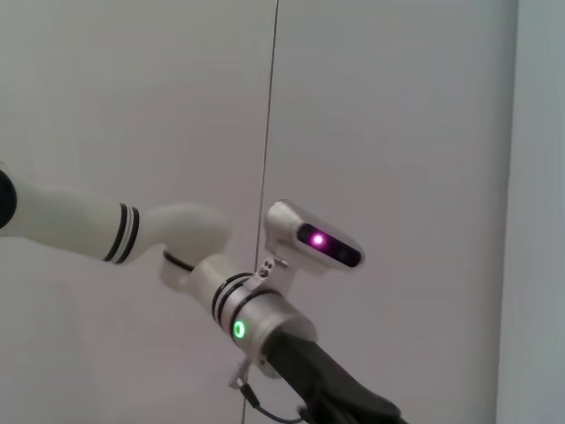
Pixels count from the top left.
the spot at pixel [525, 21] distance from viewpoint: 34 in
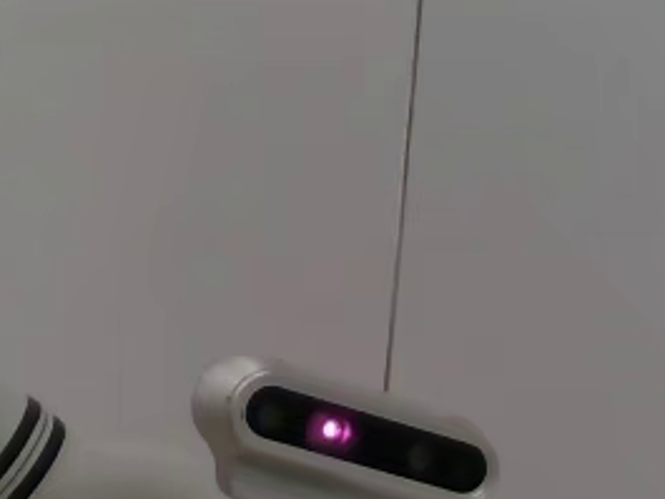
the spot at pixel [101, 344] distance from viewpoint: 33 in
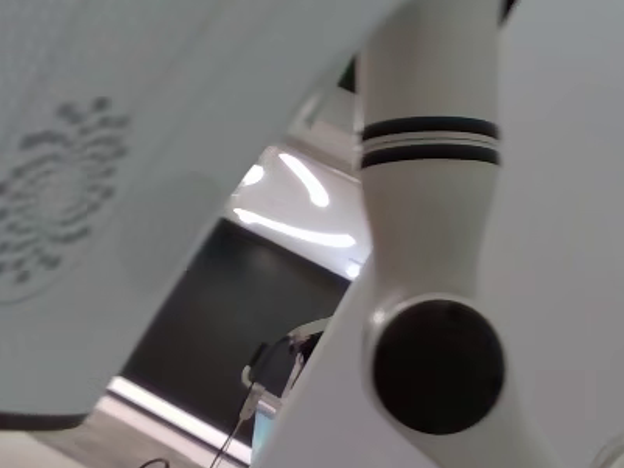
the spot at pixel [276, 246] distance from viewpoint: 163 in
